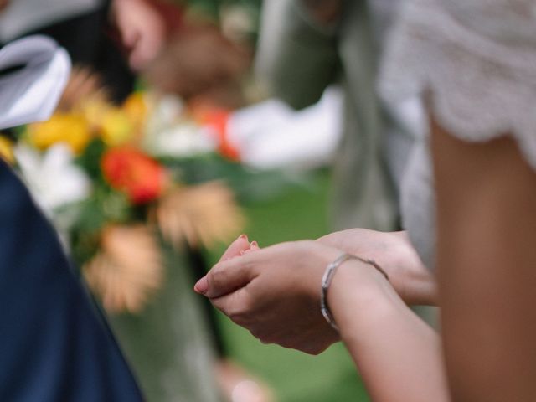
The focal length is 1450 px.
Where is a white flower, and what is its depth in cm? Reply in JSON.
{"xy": [53, 177], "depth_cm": 203.4}
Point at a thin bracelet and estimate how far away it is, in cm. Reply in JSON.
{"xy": [330, 278], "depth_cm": 111.3}
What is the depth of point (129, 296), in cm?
194.5
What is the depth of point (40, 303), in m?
1.245
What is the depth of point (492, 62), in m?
0.961
